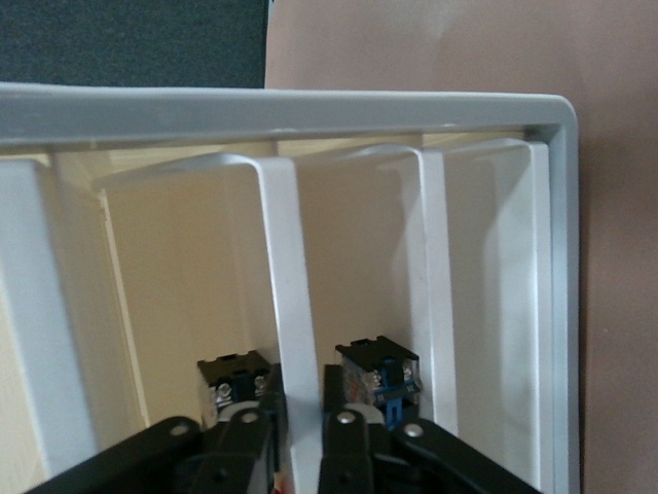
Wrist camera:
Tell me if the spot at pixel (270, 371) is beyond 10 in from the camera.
Nope.
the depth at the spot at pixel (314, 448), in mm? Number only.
136
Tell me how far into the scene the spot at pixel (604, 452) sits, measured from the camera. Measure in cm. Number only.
20.3
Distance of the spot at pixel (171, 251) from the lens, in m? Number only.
0.219
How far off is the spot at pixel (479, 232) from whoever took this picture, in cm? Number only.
22.0
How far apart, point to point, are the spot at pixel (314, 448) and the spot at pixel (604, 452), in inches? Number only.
6.5
